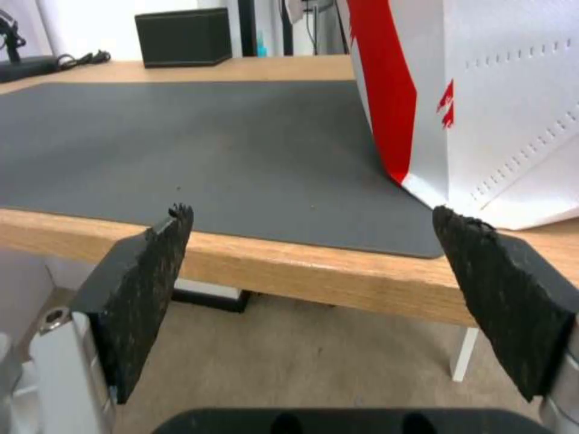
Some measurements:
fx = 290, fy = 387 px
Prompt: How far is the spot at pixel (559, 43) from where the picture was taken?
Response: Approximately 7.1 inches

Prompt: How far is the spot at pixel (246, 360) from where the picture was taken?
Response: Approximately 45.0 inches

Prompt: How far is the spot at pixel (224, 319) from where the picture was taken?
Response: Approximately 50.5 inches

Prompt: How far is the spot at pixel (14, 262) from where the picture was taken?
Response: Approximately 48.2 inches

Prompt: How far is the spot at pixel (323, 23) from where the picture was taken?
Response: Approximately 84.1 inches

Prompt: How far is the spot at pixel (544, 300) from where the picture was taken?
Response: Approximately 3.0 inches

